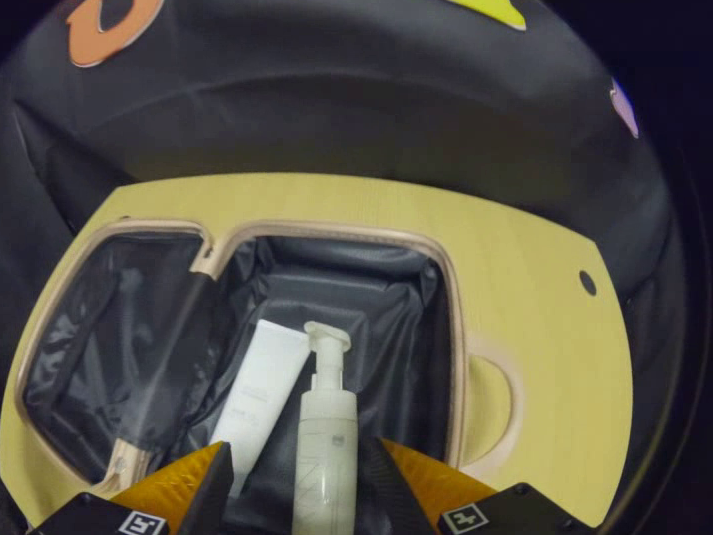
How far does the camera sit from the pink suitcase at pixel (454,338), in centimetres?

23.7 centimetres.

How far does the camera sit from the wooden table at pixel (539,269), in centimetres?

41.5 centimetres.

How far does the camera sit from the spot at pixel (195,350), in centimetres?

24.6 centimetres.

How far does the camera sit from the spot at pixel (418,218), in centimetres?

45.9 centimetres.

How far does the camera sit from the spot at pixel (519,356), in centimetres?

32.5 centimetres.

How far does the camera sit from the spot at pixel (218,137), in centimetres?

45.7 centimetres.

